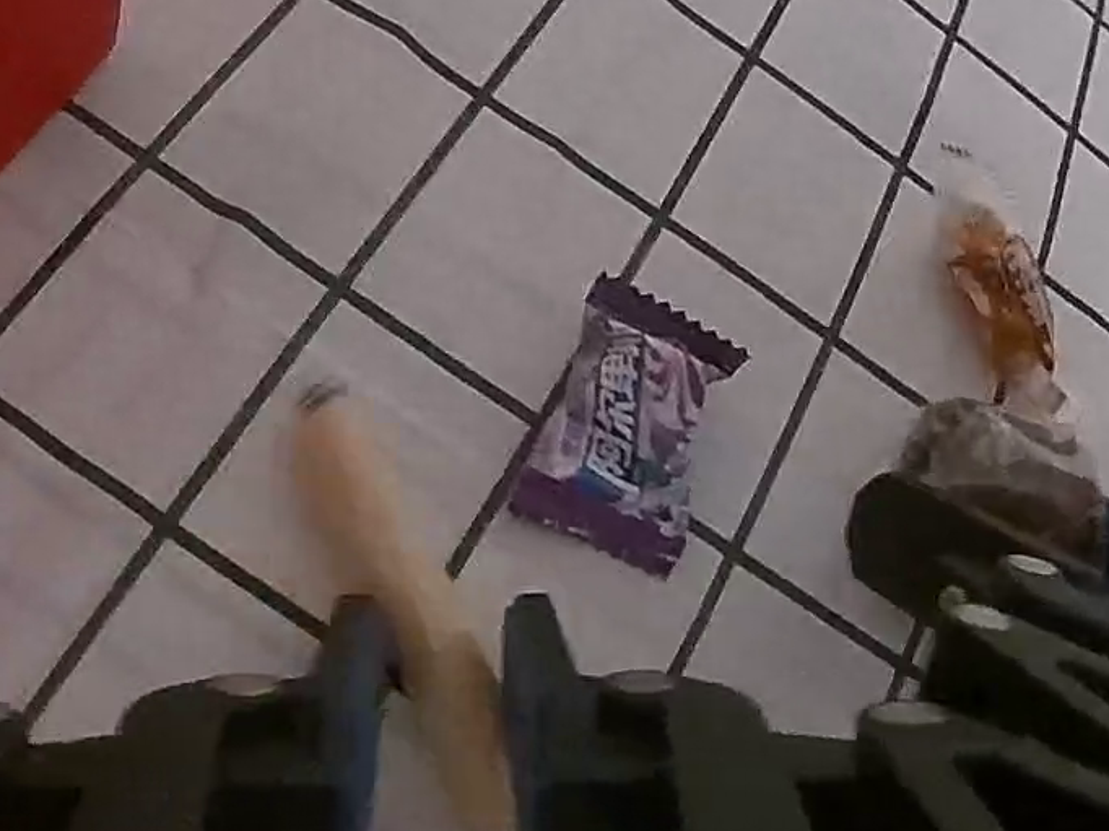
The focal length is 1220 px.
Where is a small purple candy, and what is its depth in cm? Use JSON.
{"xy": [600, 474], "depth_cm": 18.3}
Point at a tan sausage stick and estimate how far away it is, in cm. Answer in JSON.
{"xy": [348, 482], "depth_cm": 17.4}
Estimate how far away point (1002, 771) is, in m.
0.08
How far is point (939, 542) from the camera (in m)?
0.18
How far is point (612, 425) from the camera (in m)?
0.19
